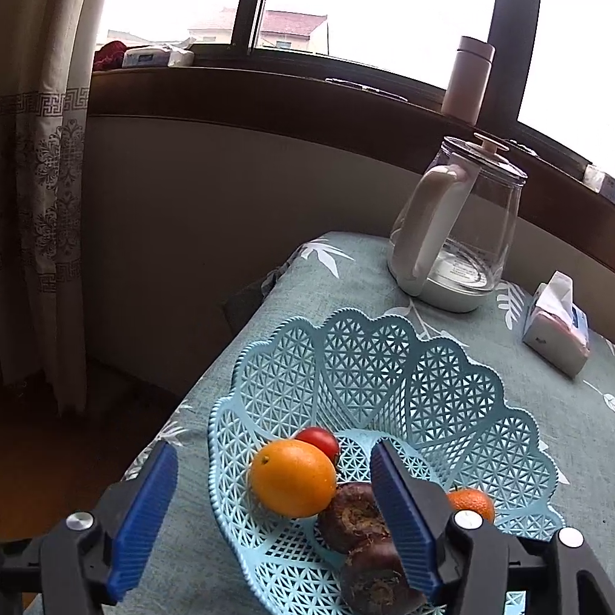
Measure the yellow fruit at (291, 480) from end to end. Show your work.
True span: about 3.6 cm
Edge pixels: (274, 511), (311, 444)
Span in the image = sqrt((311 - 274)^2 + (511 - 444)^2) = 77 px
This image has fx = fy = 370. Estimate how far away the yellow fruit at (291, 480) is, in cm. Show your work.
Depth = focal length * true span / span in the image = 370 * 3.6 / 77 = 17.3 cm
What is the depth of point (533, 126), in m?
0.517
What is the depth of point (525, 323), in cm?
41.5
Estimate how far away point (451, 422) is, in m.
0.241
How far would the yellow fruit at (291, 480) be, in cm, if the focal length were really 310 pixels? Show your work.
Depth = focal length * true span / span in the image = 310 * 3.6 / 77 = 14.5 cm
